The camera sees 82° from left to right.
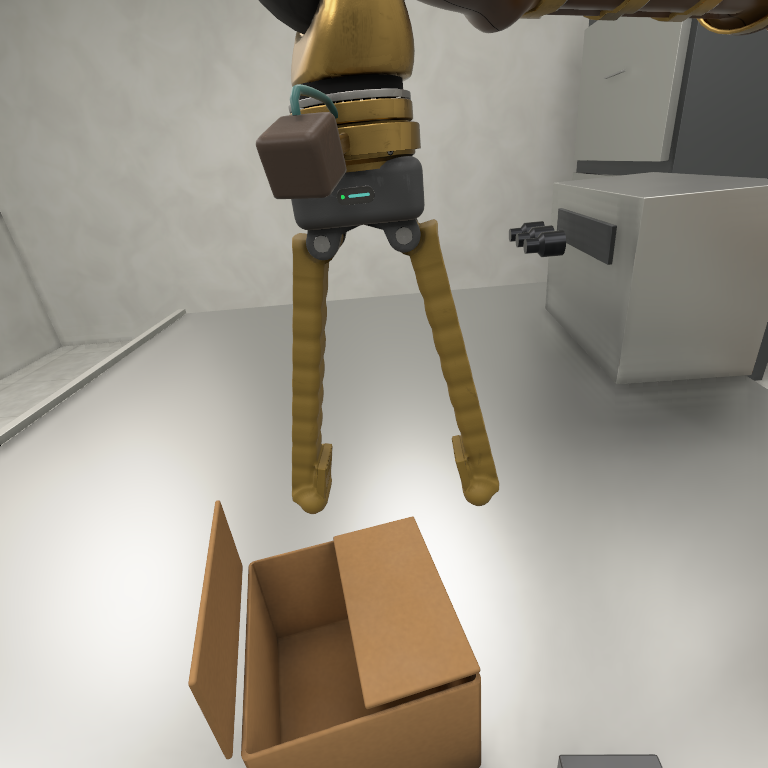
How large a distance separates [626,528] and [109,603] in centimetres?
70.8

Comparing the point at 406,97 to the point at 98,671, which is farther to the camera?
the point at 98,671

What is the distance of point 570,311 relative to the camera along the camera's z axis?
1222 mm

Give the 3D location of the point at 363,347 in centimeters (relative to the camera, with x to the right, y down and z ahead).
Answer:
(-6.1, -10.8, 131.6)

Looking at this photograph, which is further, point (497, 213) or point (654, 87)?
point (497, 213)

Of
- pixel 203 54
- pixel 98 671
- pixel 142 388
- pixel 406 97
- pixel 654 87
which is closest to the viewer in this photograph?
pixel 406 97

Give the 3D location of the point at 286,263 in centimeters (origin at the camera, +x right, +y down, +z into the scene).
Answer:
(-87.7, -108.4, 399.1)

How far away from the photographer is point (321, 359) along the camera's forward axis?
11.44 inches

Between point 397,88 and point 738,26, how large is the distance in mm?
267

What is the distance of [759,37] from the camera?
1.844 meters

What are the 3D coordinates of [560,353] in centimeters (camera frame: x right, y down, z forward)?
(45.4, -7.8, 114.1)

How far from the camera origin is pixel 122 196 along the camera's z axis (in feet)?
12.434

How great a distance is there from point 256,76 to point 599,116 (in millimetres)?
2473

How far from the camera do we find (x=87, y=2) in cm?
320.0

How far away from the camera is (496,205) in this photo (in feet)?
12.144

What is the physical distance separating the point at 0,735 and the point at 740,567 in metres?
0.848

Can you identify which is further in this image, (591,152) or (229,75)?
(229,75)

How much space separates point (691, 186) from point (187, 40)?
382.3 cm

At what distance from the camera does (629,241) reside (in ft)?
2.839

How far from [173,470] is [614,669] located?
0.762 meters

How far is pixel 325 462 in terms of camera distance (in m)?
0.324

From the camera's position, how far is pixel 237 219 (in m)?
3.837

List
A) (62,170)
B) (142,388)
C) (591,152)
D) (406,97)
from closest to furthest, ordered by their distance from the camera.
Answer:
(406,97) < (142,388) < (591,152) < (62,170)
